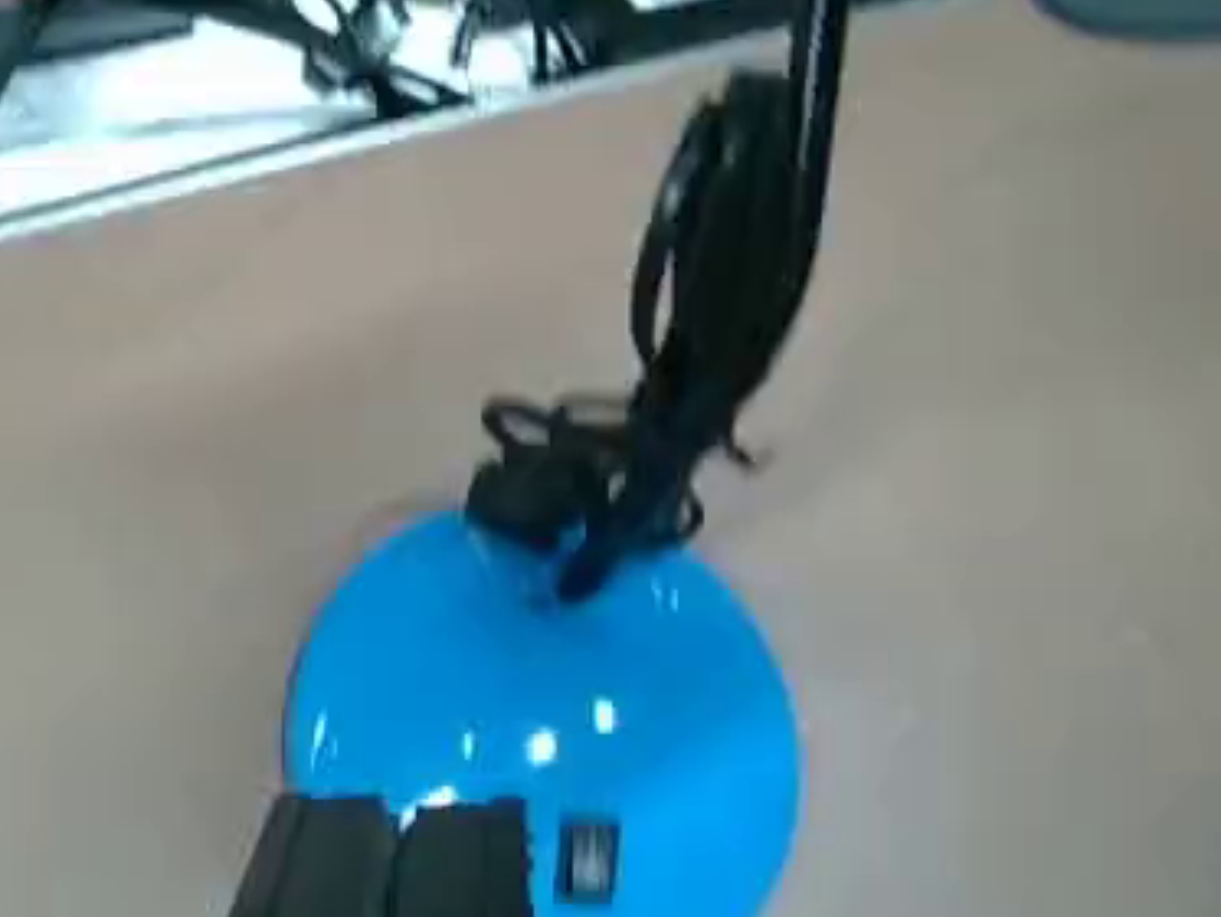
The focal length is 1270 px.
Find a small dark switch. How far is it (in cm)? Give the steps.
Position in the image: (584, 862)
Edges: (584, 903), (590, 818)
Size in the image = sqrt((590 - 584)^2 + (903 - 818)^2) = 85 px
Real size: about 1.9 cm
Depth = focal length * real size / size in the image = 1270 * 1.9 / 85 = 28.4 cm
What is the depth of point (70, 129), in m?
0.41
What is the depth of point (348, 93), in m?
0.44
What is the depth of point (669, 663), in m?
0.35
